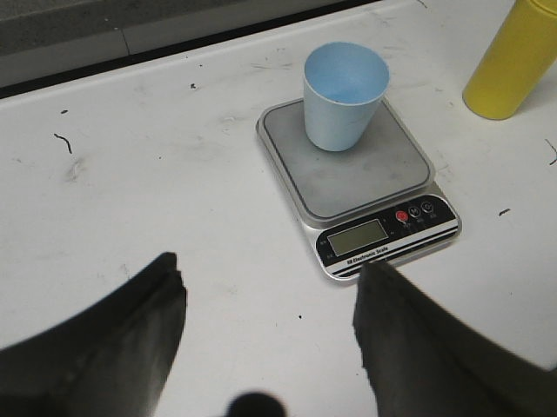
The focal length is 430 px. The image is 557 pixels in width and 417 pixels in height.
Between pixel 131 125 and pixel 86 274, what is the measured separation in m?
0.175

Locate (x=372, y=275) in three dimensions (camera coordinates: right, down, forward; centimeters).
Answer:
(2.4, 2.2, 11.0)

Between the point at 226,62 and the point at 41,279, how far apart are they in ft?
1.053

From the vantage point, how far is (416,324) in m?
0.086

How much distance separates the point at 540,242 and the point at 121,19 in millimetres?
499

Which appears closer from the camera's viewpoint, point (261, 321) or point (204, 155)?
point (261, 321)

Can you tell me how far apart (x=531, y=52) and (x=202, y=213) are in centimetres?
36.3

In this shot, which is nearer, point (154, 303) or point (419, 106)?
point (154, 303)

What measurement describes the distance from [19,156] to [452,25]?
22.44 inches

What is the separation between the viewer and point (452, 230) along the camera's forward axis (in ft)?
1.340

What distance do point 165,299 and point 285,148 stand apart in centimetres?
33.6

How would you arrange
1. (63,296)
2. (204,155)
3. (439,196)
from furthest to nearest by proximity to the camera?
(204,155), (439,196), (63,296)

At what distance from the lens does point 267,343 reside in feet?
1.203

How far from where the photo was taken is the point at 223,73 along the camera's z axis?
1.742 feet

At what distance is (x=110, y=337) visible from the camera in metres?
0.076

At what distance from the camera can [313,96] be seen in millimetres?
364

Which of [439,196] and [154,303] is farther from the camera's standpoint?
[439,196]

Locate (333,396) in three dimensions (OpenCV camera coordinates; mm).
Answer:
(44, 168, 348)

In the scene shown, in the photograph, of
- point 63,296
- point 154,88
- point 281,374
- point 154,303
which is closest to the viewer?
point 154,303

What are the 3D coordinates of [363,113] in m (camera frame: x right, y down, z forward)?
(0.072, -0.066, 0.368)

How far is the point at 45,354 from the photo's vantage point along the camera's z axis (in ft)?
0.225

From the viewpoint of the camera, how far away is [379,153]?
0.432 metres

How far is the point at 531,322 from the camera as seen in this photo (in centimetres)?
38.6
